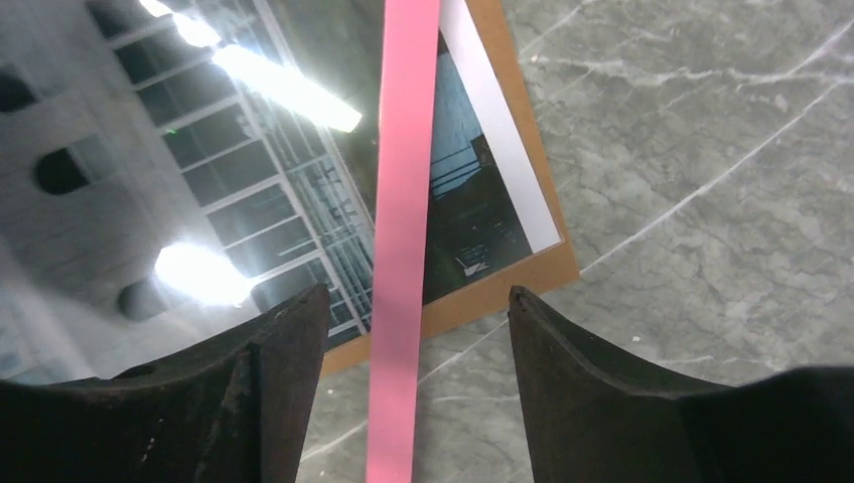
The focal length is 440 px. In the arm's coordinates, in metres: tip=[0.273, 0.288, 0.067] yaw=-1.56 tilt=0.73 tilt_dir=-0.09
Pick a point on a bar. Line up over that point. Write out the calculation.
Bar: pixel (403, 231)
Where the gripper would land: (415, 279)
Offset right in the picture ≈ -0.005 m
Offset up in the picture ≈ 0.018 m
Picture right, in the arm's axes = (cos(yaw), sin(yaw)) = (cos(-1.56), sin(-1.56)) = (0.011, -1.000)
Picture up, in the arm's axes = (-sin(yaw), cos(yaw)) = (1.000, 0.011)
Move = offset right × picture right + offset up × picture up = -0.005 × (0.011, -1.000) + 0.018 × (1.000, 0.011) = (0.018, 0.005) m
Target = tip + move = (0.273, 0.288) + (0.018, 0.005) = (0.291, 0.293) m
Length of the move = √(0.018² + 0.005²) = 0.019 m
Lined up before moving (within 0.02 m)? 0.019 < 0.02, so yes
